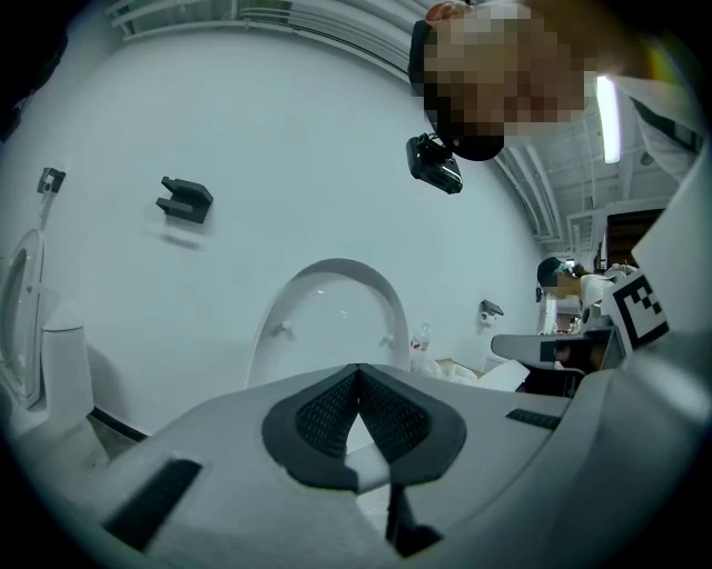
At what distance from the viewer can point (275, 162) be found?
0.517 meters

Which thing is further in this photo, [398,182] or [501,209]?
[501,209]

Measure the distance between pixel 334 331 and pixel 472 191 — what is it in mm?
1399

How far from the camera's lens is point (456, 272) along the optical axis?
0.894 m

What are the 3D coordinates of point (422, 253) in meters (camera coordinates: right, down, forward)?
(0.327, -0.131, 0.780)

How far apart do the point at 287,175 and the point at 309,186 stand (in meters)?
0.093

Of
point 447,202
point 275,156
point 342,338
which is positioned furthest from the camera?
point 447,202

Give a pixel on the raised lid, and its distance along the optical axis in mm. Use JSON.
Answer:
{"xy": [334, 317], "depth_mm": 360}

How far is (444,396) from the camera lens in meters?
0.064

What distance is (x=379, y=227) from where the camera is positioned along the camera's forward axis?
686mm

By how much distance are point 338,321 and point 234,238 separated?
43.6cm

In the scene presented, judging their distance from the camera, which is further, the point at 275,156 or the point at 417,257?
the point at 417,257

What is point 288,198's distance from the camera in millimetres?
541

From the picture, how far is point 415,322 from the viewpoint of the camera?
2.220ft

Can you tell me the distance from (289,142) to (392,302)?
0.713m

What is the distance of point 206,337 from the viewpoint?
0.424m

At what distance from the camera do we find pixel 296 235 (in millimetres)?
553

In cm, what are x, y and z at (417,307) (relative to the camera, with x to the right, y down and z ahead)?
(29.6, 12.5, 76.0)
